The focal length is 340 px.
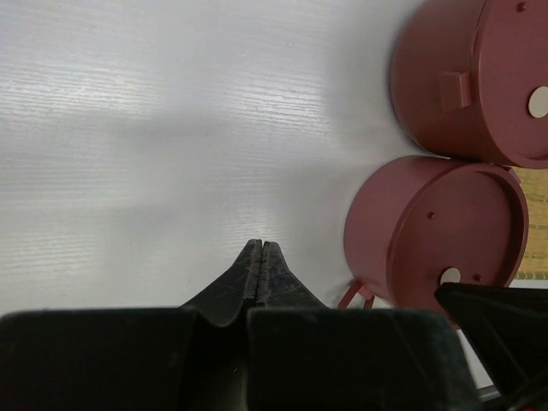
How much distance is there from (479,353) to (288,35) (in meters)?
0.261

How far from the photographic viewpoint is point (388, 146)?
0.301 metres

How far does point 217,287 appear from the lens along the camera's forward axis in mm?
92

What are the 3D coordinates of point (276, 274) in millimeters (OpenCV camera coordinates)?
(0, 19, 101)

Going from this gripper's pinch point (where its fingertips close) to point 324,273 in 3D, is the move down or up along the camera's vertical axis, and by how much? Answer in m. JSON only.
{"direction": "down", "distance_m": 0.042}

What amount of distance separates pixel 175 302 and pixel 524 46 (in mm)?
304

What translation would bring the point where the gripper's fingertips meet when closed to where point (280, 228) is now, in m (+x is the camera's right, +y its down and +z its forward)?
(0.009, -0.001, 0.134)

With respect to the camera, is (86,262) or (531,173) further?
(531,173)

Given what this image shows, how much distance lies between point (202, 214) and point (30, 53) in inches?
5.75

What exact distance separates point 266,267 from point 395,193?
0.185m

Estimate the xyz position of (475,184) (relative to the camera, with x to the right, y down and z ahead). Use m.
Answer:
(0.159, -0.021, 0.265)

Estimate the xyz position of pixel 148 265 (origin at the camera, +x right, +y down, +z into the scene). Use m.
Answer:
(-0.097, 0.041, 0.253)

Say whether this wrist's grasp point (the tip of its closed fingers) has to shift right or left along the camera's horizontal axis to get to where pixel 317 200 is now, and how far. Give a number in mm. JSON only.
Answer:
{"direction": "right", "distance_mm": 41}

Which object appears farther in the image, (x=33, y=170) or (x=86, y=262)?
(x=86, y=262)

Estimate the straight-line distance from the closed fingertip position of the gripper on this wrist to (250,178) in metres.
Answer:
0.123

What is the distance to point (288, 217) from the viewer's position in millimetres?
284

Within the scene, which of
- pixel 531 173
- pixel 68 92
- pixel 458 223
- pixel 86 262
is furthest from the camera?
pixel 531 173

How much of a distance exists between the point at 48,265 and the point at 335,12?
0.919 ft

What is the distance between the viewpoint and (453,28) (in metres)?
0.213

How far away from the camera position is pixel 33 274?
0.747 feet

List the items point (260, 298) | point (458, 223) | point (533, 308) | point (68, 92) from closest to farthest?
point (260, 298), point (533, 308), point (68, 92), point (458, 223)

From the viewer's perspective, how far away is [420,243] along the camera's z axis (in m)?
0.261

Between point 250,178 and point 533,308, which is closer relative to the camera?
point 533,308

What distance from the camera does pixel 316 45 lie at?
25.8 cm

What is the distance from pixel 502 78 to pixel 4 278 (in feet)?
1.152

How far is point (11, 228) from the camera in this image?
8.56 inches

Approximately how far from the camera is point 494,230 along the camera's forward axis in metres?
0.286
